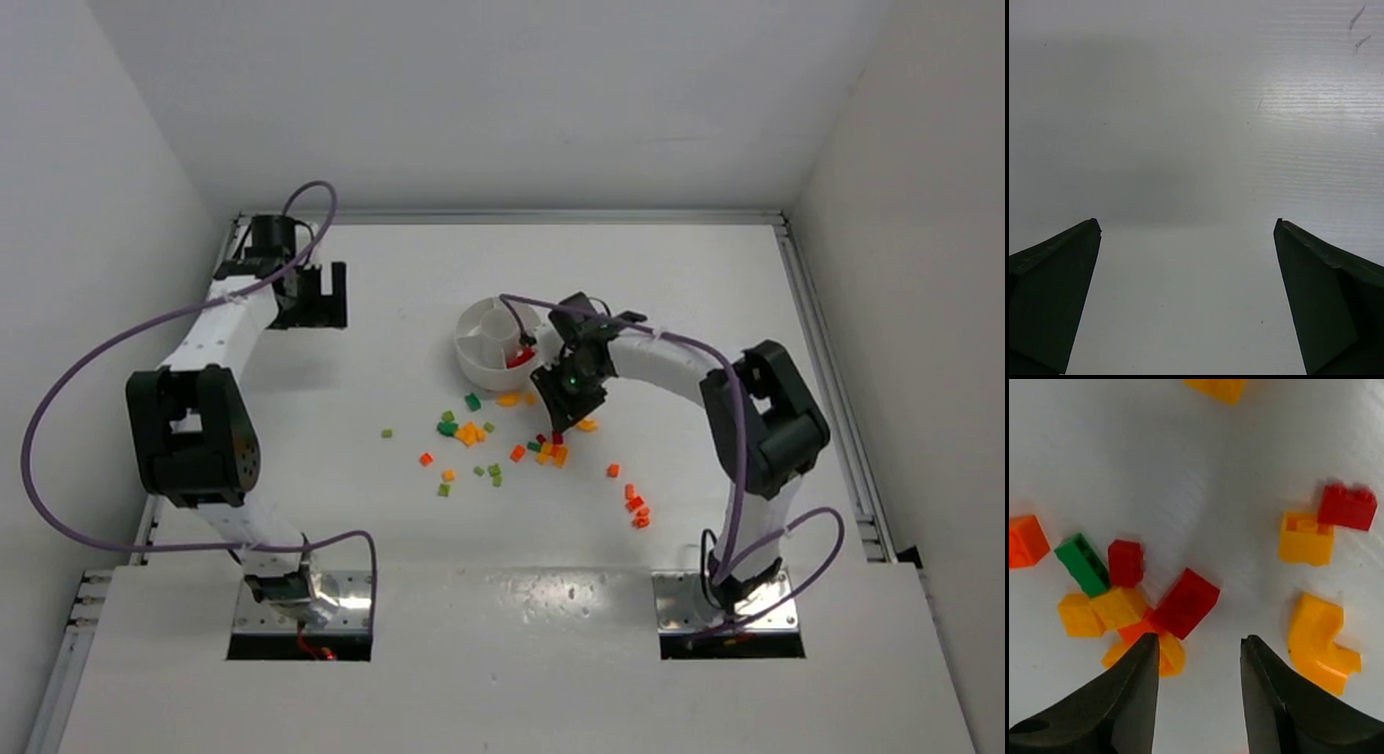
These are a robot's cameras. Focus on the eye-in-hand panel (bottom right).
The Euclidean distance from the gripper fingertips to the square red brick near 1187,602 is 0.02 m.
